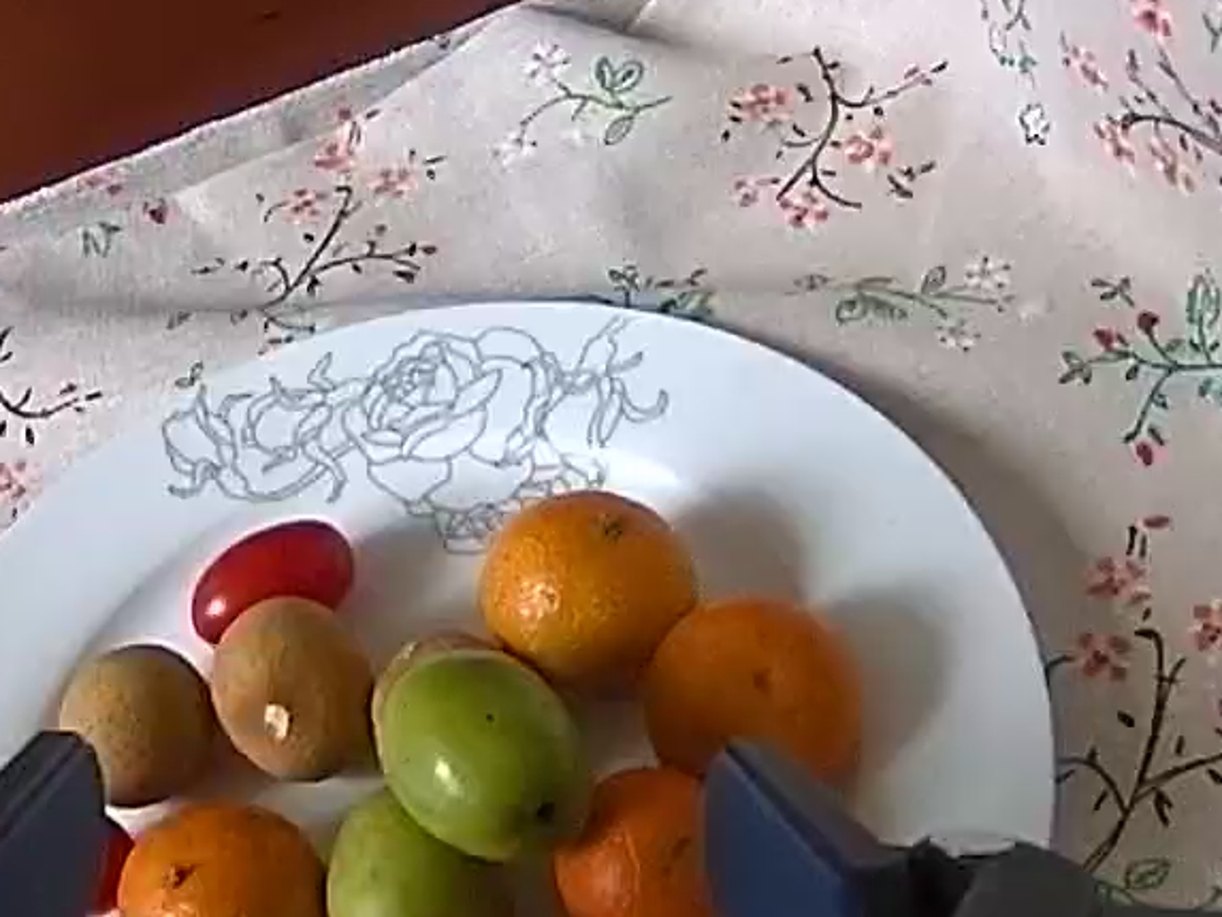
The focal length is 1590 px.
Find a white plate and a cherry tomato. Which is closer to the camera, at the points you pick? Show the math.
White plate: at (412, 429), depth ≈ 30.7 cm
Cherry tomato: at (306, 555), depth ≈ 27.8 cm
Compare the depths: 27.8 < 30.7
Closer to the camera: cherry tomato
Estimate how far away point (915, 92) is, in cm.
33.5
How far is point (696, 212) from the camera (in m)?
0.34
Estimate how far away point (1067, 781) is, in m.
0.23
